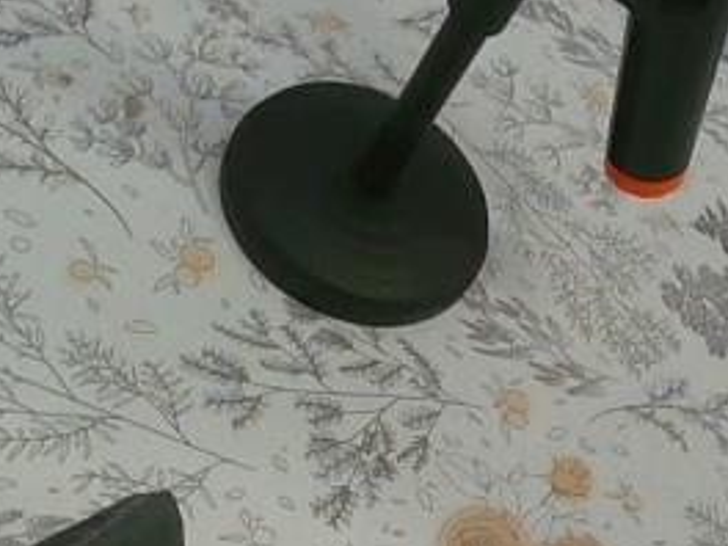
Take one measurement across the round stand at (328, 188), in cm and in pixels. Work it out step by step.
Actual span ≈ 11.0 cm
Opposite edges: (238, 130), (469, 280)
Apparent span = √((469 − 238)² + (280 − 130)²) = 275 px
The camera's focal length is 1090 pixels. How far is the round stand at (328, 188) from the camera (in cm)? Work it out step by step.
Depth = focal length × actual span / apparent span = 1090 × 11.0 / 275 = 43.6 cm
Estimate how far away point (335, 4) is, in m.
0.51
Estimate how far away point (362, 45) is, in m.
0.50
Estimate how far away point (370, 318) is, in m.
0.43
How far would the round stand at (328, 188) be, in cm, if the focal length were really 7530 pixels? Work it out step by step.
Depth = focal length × actual span / apparent span = 7530 × 11.0 / 275 = 301.2 cm
